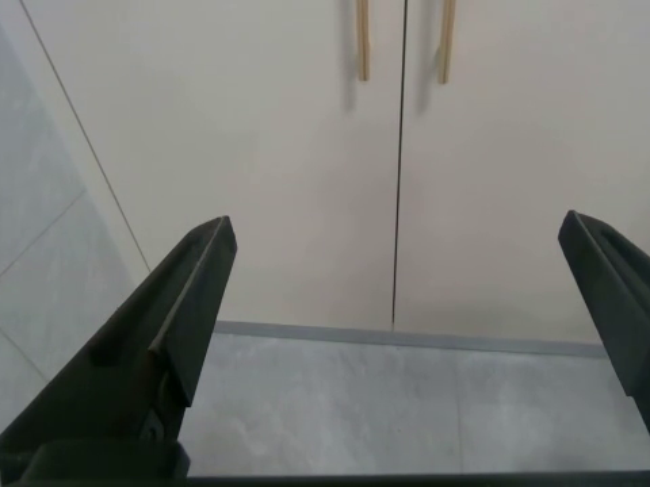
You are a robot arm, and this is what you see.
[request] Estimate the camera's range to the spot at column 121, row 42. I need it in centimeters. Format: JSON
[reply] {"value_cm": 45}
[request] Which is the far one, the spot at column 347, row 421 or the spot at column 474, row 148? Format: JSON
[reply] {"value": "spot at column 347, row 421"}
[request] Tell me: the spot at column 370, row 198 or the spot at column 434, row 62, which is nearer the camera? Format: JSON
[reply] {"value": "spot at column 434, row 62"}
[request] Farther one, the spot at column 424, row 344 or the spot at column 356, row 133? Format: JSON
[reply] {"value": "spot at column 424, row 344"}
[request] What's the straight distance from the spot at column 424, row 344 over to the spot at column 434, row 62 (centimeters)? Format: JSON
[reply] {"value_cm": 53}
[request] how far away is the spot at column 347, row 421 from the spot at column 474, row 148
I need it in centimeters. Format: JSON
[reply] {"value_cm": 48}
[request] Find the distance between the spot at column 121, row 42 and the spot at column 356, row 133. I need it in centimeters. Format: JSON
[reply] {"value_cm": 25}
